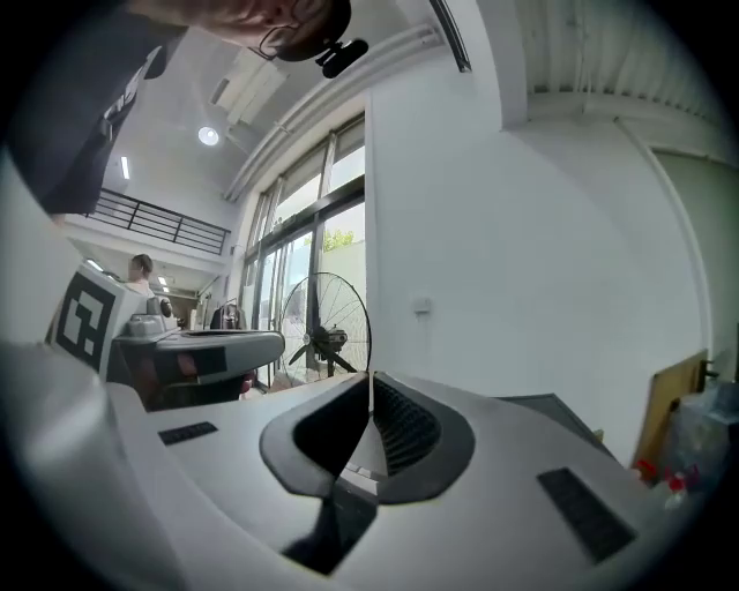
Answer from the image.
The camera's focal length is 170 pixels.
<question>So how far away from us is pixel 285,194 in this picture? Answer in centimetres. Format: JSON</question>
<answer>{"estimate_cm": 319.6}</answer>
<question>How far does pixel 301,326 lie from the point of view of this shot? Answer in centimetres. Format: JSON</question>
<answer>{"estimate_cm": 212.4}</answer>
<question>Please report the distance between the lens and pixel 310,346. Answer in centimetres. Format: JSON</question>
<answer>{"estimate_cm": 104.1}</answer>
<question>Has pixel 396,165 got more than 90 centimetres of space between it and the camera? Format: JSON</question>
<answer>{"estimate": true}</answer>
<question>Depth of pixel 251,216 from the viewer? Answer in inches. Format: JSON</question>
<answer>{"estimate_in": 151.8}</answer>
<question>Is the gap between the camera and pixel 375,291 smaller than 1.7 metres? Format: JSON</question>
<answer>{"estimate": true}</answer>
